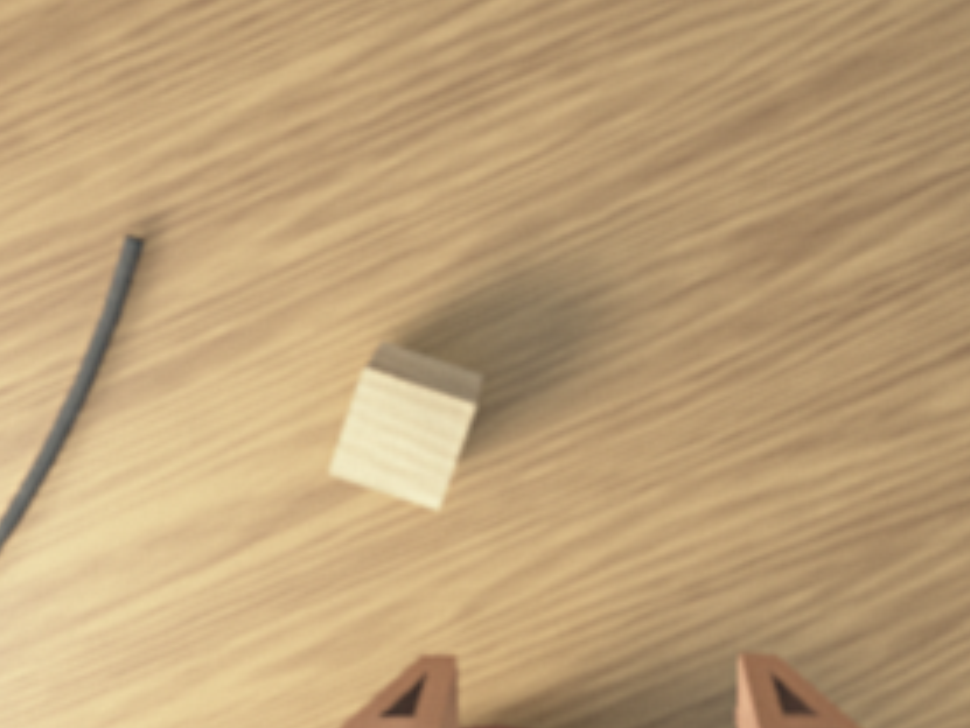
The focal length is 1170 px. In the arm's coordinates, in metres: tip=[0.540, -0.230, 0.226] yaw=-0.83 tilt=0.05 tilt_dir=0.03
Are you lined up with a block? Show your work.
Block: pixel (407, 425)
Where the gripper would land: (575, 323)
Offset right in the image ≈ -0.043 m
Offset up in the image ≈ -0.020 m
Image right, in the arm's axes = (cos(yaw), sin(yaw)) = (cos(-0.83), sin(-0.83)) = (0.675, -0.738)
Image up, in the arm's axes = (-sin(yaw), cos(yaw)) = (0.738, 0.675)
Move = offset right × image right + offset up × image up = -0.043 × (0.675, -0.738) + (-0.020) × (0.738, 0.675) = (-0.044, 0.018) m
Goal = tip + move = (0.540, -0.230) + (-0.044, 0.018) = (0.496, -0.212) m
Distance to move = √((-0.044)² + 0.018²) = 0.048 m
Lined up (within 0.02 m)? 0.048 ≥ 0.02, so no
